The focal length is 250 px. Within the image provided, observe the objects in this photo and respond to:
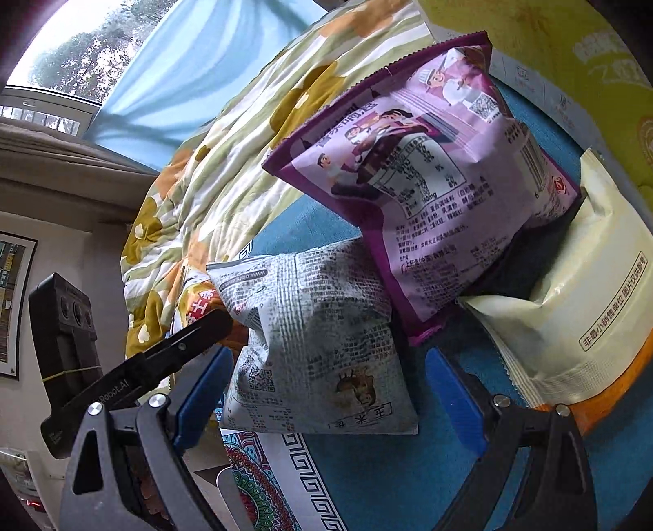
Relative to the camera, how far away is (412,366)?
13.4 centimetres

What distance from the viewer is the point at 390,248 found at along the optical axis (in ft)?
0.36

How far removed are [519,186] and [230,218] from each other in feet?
2.09

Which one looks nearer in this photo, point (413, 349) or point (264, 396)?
point (264, 396)

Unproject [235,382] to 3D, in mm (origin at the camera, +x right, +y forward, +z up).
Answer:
(-47, 112, -51)

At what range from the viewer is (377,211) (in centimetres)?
10.8

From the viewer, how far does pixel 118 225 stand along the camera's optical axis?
1036mm

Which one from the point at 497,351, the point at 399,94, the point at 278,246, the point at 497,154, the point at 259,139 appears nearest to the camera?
the point at 497,154

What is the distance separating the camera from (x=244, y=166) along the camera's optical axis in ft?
2.03

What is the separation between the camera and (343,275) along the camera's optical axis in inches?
4.52

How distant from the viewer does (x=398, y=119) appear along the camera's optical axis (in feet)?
0.27

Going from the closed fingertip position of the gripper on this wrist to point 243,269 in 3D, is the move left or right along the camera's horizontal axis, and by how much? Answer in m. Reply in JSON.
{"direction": "left", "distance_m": 0.045}

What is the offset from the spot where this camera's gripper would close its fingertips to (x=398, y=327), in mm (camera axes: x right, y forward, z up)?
(39, 9, 9)

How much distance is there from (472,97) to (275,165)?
97mm

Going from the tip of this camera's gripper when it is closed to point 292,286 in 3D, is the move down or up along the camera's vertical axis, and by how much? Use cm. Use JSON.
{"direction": "up", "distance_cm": 3.4}

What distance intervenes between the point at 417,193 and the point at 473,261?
0.114ft

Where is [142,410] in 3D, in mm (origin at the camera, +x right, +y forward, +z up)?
(-59, 55, -42)

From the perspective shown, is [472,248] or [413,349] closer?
[472,248]

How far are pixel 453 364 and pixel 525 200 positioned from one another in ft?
0.23

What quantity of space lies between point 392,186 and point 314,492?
23.0 cm

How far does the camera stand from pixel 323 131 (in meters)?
0.10

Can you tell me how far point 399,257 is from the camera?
107 mm

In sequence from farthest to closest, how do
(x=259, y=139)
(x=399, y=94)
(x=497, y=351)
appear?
(x=259, y=139) > (x=497, y=351) > (x=399, y=94)

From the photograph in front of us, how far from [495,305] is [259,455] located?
0.24m

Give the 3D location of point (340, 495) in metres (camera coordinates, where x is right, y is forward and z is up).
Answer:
(0.010, 0.143, -0.170)

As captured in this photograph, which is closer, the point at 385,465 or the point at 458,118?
the point at 458,118

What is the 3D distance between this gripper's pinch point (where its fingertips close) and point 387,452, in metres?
0.09
